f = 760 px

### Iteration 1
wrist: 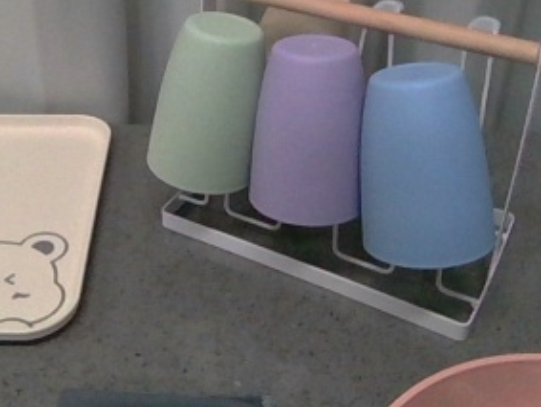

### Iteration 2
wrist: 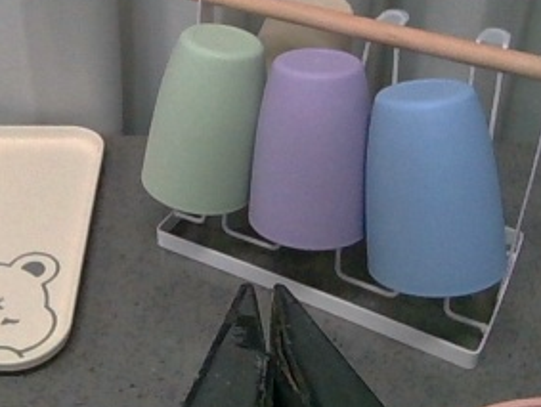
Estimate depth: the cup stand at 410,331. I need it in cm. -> ~49.0 centimeters
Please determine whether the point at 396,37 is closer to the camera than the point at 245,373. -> No
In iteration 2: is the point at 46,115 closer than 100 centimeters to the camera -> Yes
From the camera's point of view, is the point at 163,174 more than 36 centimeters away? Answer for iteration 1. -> Yes
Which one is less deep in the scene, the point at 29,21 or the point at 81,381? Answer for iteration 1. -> The point at 81,381
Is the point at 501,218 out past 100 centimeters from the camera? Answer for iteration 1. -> No
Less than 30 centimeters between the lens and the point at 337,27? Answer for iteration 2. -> No
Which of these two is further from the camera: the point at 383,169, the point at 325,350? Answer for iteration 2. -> The point at 383,169
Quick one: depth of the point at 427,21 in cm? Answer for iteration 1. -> ~48.4 centimeters
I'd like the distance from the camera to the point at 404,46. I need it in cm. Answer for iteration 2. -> ~46.7 centimeters
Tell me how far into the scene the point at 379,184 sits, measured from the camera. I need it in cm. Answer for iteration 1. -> ~45.5 centimeters
